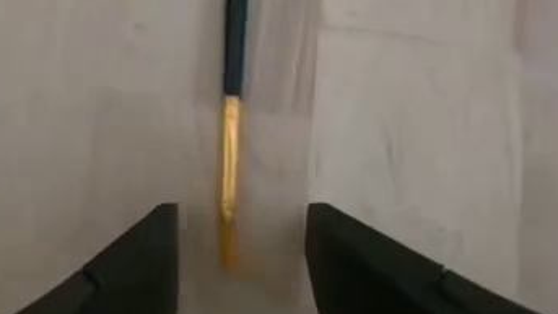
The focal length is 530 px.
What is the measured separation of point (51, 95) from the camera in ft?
0.361

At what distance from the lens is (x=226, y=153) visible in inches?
4.51

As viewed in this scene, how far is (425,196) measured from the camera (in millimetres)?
122

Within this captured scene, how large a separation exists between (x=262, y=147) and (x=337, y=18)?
1.37 inches

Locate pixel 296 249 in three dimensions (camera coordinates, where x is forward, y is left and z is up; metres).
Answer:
(0.115, -0.003, -0.020)

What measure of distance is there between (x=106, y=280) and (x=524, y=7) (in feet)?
0.374

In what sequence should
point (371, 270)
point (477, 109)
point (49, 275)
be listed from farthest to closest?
point (477, 109) > point (49, 275) > point (371, 270)

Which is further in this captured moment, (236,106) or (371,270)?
(236,106)

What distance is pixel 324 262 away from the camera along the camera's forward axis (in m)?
0.097

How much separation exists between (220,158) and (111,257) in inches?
1.72

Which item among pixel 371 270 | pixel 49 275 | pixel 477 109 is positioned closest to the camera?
pixel 371 270

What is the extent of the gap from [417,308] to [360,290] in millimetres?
16

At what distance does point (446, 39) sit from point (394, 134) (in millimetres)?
26

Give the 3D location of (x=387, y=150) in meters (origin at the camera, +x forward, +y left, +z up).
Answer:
(0.122, -0.023, 0.002)

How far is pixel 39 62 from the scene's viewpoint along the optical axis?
110 mm

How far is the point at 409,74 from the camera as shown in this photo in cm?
12.5

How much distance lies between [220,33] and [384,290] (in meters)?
0.069

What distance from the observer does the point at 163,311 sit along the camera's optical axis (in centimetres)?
8.3

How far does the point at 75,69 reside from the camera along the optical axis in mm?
112

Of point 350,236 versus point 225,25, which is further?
point 225,25

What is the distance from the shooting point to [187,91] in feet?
0.379

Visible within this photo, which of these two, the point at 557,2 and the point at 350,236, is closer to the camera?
the point at 350,236

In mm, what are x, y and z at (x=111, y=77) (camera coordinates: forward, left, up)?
(113, 37, 18)
